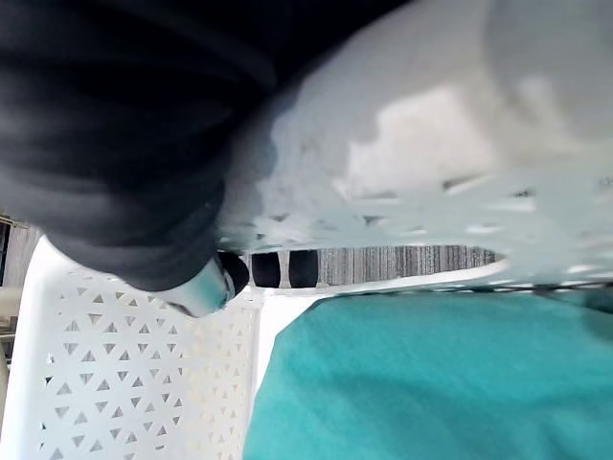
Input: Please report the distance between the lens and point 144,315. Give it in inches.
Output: 7.4 inches
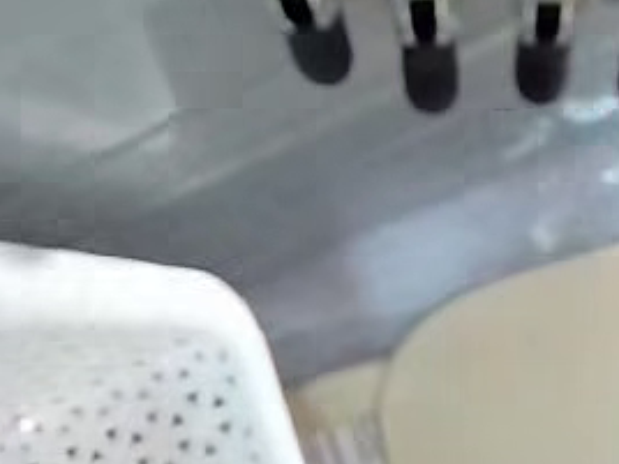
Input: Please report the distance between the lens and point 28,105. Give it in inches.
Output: 5.8 inches
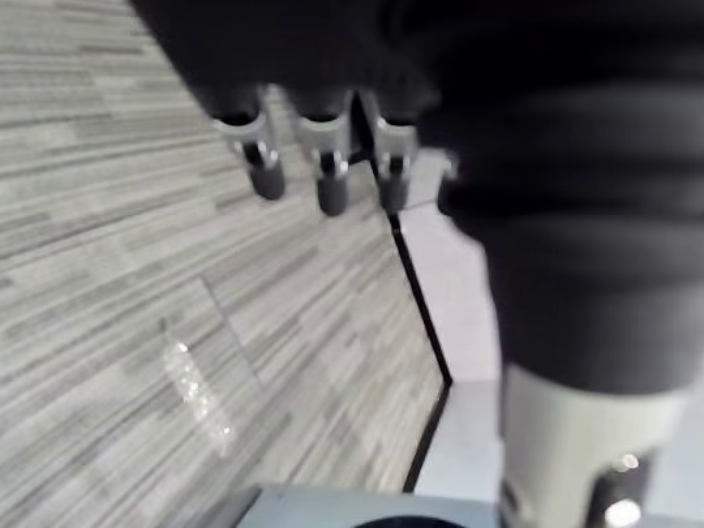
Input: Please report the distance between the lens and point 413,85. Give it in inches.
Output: 2.5 inches
